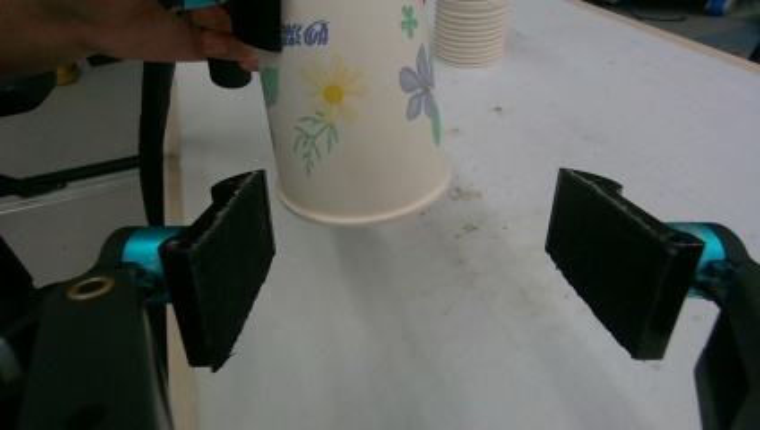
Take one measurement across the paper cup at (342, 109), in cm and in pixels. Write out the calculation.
Actual span ≈ 5.5 cm
Edges: (269, 121), (434, 96)
Span in pixels = sqrt((434 - 269)^2 + (121 - 96)^2) = 167 px
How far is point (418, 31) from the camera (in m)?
0.118
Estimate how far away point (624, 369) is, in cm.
17.0
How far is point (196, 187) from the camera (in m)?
0.277
